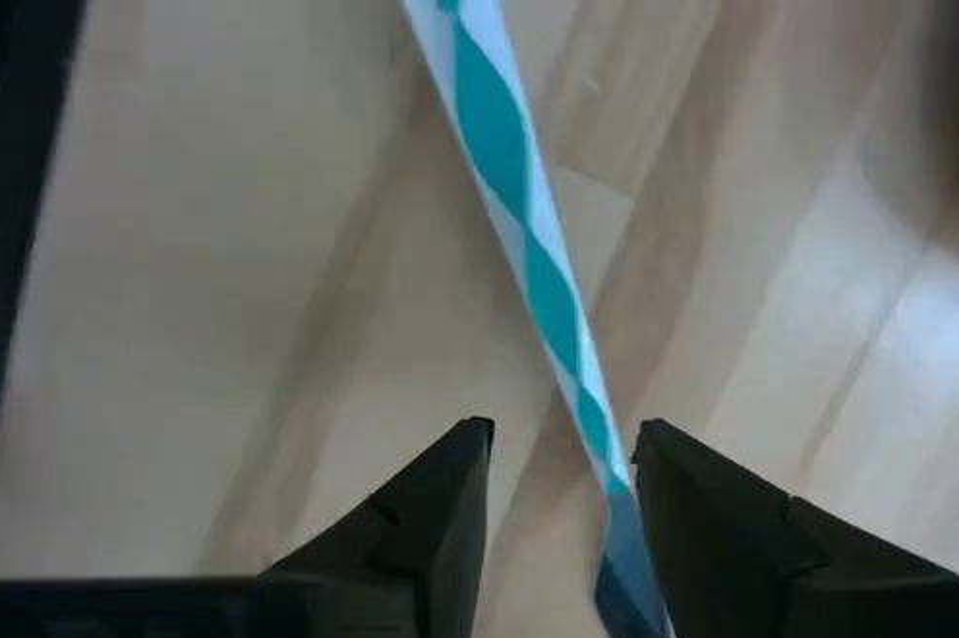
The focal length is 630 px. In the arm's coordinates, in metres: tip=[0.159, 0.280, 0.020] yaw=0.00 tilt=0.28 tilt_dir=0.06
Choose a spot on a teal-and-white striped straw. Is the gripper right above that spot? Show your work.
Teal-and-white striped straw: pixel (521, 232)
Where the gripper would land: (510, 365)
Gap right in the picture ≈ 0.000 m
Gap up in the picture ≈ 0.032 m
Picture right, in the arm's axes = (cos(yaw), sin(yaw)) = (cos(0.00), sin(0.00)) = (1.000, 0.000)
Picture up, in the arm's axes = (-sin(yaw), cos(yaw)) = (0.000, 1.000)
Move = gap right * picture right + gap up * picture up = 0.000 * (1.000, 0.000) + 0.032 * (0.000, 1.000) = (0.000, 0.032) m
New position = tip + move = (0.159, 0.280) + (0.000, 0.032) = (0.159, 0.312) m
Length of the move = sqrt(0.000^2 + 0.032^2) = 0.032 m
Lined up (within 0.02 m)? 0.032 >= 0.02, so no
